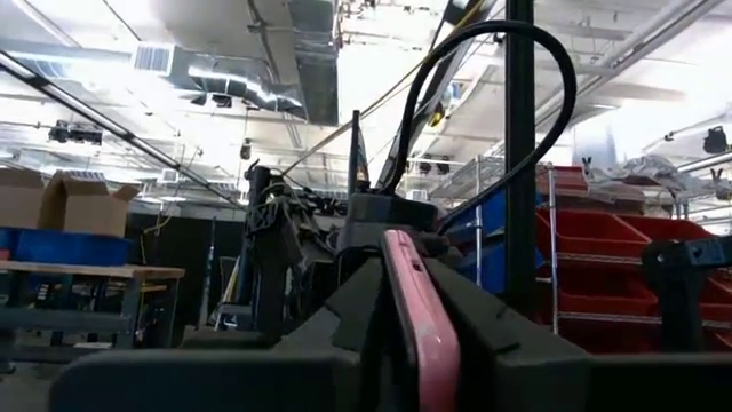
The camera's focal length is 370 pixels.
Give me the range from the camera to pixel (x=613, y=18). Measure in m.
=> 2.878 meters
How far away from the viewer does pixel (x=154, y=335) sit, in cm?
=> 300.8 centimeters
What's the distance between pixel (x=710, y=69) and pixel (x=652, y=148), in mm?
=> 786 millimeters
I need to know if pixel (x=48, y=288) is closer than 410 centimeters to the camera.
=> yes
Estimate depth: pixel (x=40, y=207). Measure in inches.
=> 94.5 inches
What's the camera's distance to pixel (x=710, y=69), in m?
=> 3.180 meters
